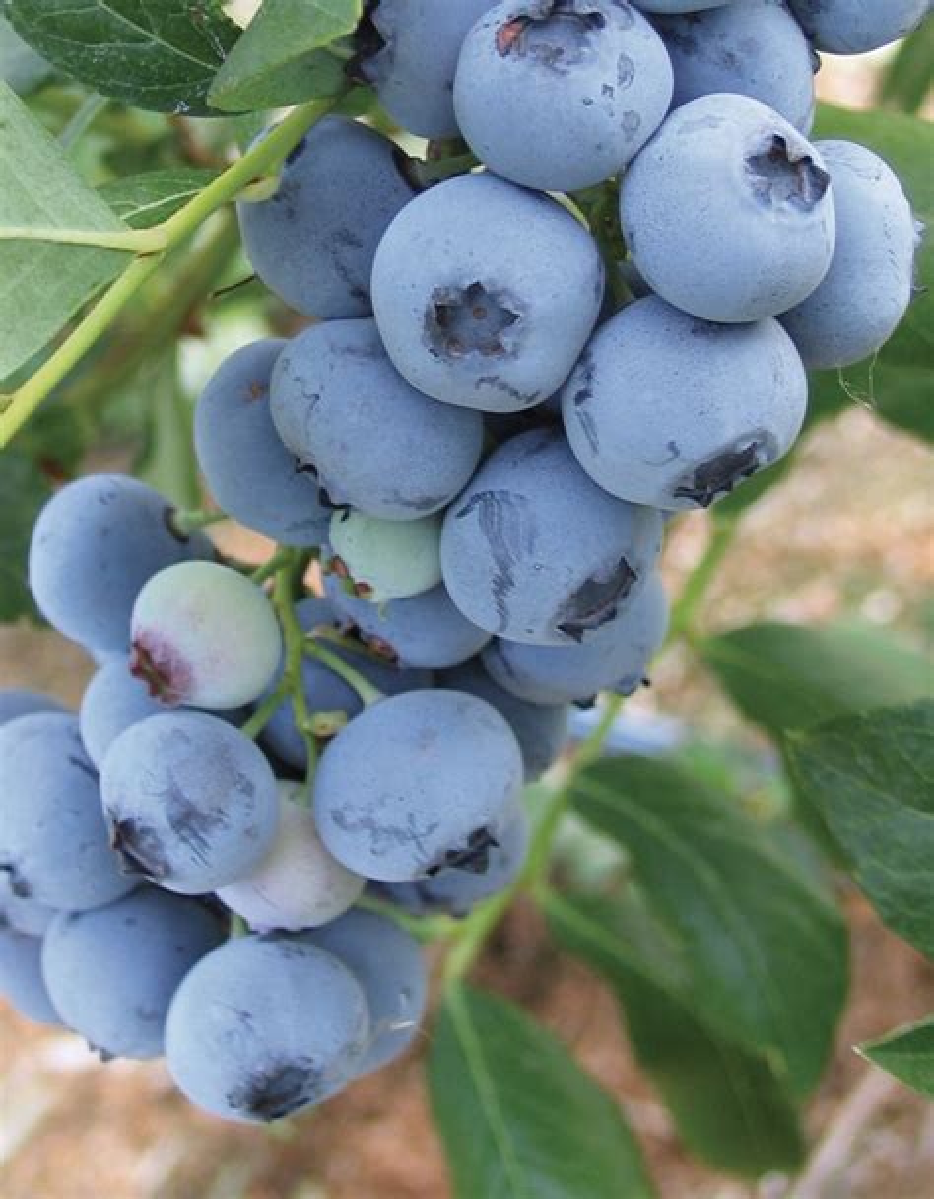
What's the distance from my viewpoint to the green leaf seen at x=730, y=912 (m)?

0.251 meters.

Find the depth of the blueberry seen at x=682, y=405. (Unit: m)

0.142 meters.

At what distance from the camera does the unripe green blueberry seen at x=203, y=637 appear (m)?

0.164 meters.

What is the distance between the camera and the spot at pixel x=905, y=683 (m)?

0.243 meters.

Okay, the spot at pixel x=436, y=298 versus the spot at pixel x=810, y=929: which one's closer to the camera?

The spot at pixel x=436, y=298.

